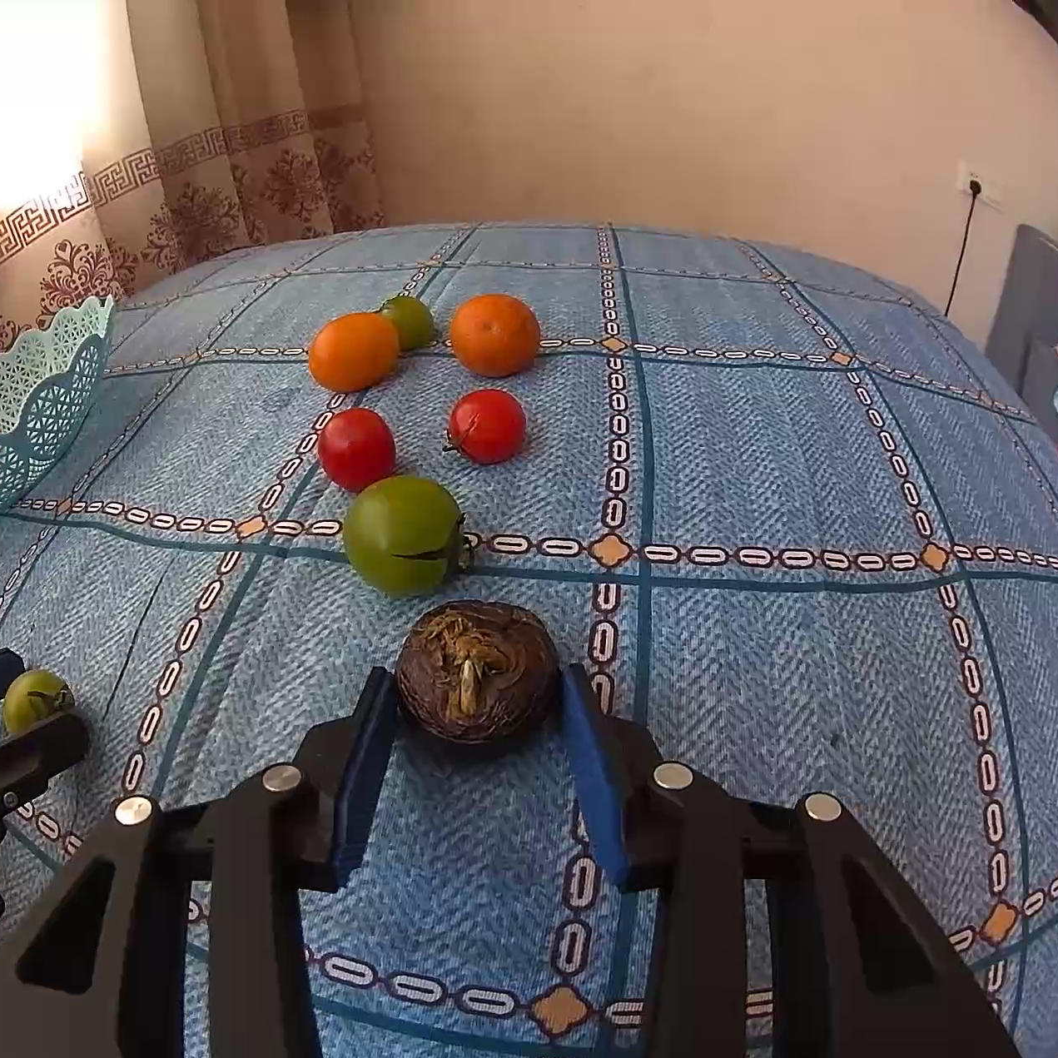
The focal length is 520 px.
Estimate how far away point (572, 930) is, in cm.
8.9
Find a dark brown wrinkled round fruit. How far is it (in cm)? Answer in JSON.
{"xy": [474, 670], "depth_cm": 10.6}
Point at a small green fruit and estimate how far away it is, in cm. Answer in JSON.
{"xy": [45, 692], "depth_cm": 11.3}
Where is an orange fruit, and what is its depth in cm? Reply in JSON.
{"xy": [493, 328], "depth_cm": 20.5}
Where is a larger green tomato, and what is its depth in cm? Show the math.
Pixel: (400, 531)
Edge pixels: (402, 476), (402, 594)
Size in pixels = 594 - 476 = 118 px
Actual size: about 3.3 cm
Distance = focal length * actual size / size in pixels = 520 * 3.3 / 118 = 14.5 cm
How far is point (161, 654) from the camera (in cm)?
14.3
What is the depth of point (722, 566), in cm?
14.6
